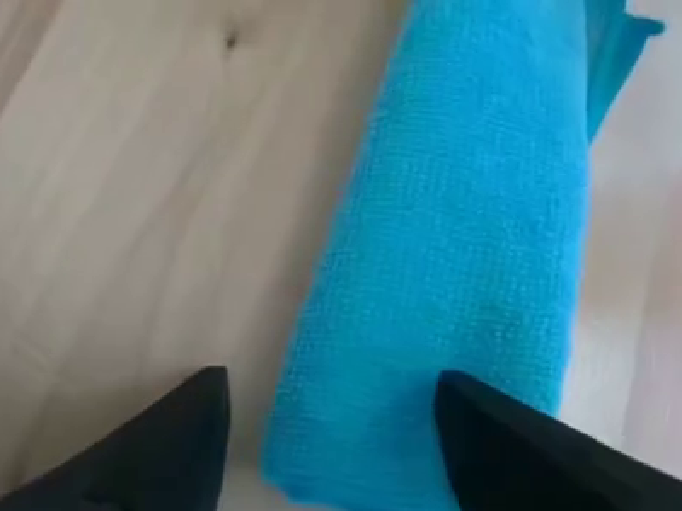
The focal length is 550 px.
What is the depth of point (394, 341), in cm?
10.9
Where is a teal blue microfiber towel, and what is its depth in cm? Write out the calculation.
Location: (449, 278)
Edges: (337, 213), (577, 286)
Size in the image = √((577 − 337)² + (286 − 213)²) = 251 px
True size ≈ 5.6 cm
Distance = focal length × true size / size in the image = 550 × 5.6 / 251 = 12.3 cm
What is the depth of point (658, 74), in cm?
22.9
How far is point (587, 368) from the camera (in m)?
0.189
